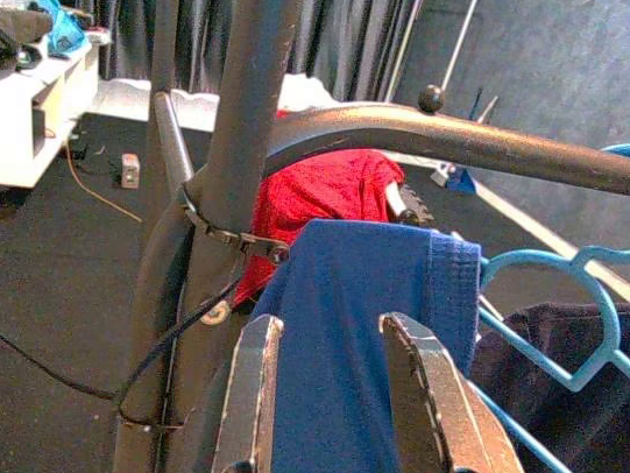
Q1. distance from camera to the post @ (x=250, y=133)? Round it. Reply in plain English.
A1. Around 13cm.

Q2. What's the distance to the point at (x=242, y=261) from the camera position? Round it. Reply in plain English.
A2. Roughly 15cm.

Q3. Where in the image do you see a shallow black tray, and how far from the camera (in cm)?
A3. No shallow black tray in view, so I can't say.

Q4. the depth at the point at (x=231, y=374)? Round it. Reply in plain English.
A4. The depth is 8cm.

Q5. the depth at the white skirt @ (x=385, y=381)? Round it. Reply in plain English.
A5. No white skirt in view, so I can't say.

